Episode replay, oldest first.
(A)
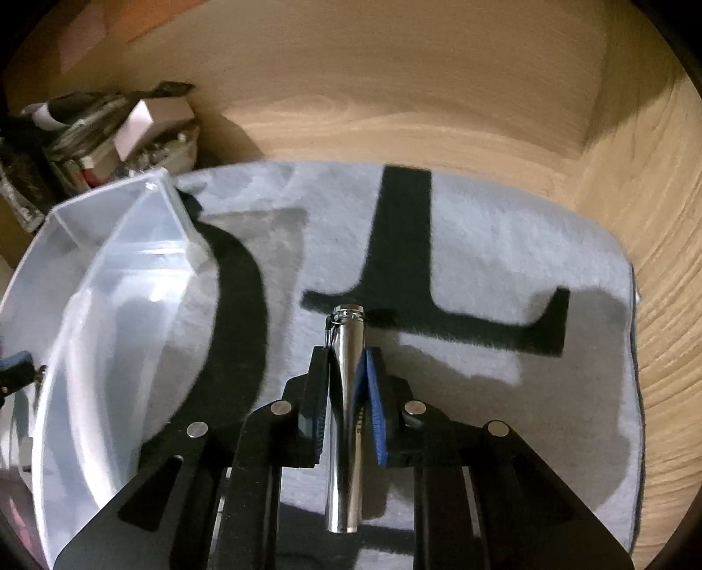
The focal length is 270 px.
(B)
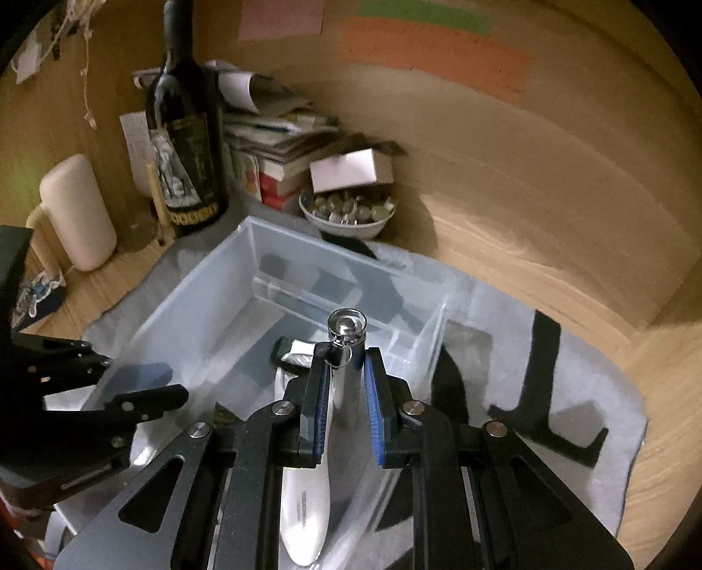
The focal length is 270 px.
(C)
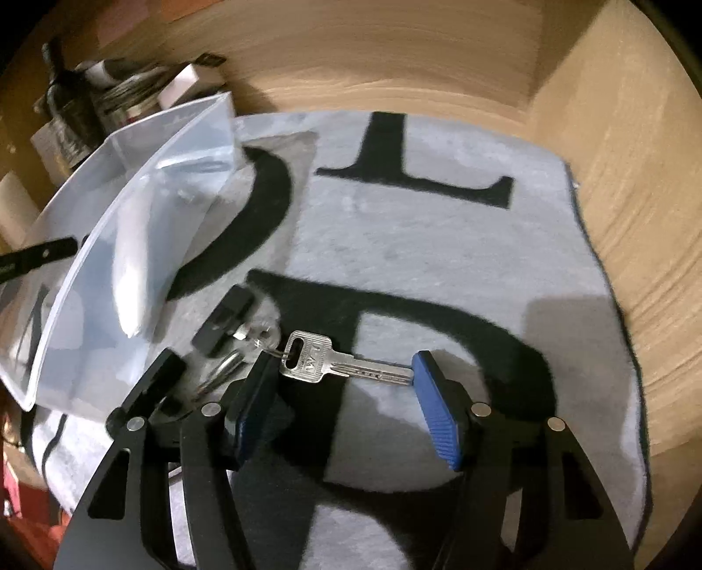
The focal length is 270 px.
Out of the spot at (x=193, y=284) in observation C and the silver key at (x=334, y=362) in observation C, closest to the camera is the silver key at (x=334, y=362) in observation C.
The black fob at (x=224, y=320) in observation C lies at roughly 13.3 cm from the camera.
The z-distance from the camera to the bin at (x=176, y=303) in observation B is 14.9 cm.
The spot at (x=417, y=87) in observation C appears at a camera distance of 27.3 cm.
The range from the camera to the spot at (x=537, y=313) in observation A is 13.8 cm.
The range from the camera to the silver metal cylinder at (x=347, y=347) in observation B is 10.7 cm.
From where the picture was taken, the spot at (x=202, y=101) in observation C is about 17.2 cm away.
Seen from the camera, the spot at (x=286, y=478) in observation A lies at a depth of 10.0 cm.
